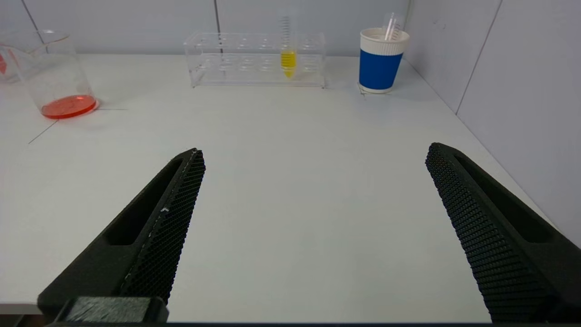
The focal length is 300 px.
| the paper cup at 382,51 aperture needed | 62 millimeters |
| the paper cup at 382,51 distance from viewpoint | 453 millimeters |
